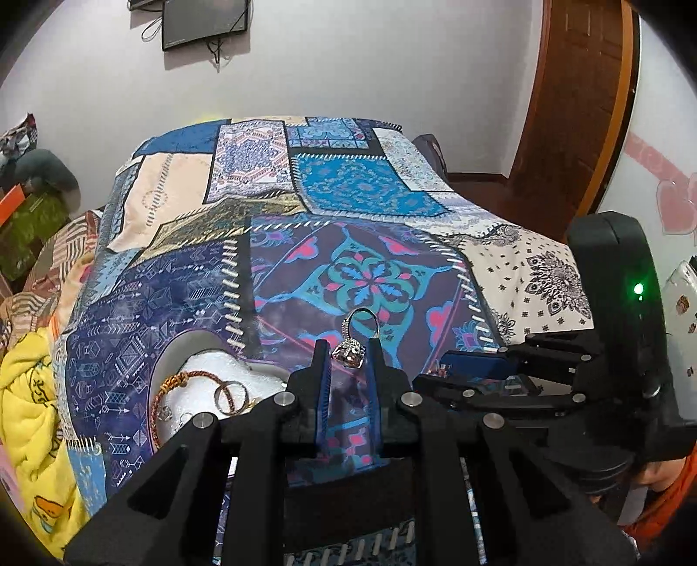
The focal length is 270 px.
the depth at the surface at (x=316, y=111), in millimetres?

1182 mm.

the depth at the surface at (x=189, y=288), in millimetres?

195 mm.

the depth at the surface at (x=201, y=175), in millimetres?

456 mm.

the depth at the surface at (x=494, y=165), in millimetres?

1805 mm.

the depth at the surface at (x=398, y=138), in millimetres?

650 mm.

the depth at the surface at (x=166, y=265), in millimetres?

206 mm.

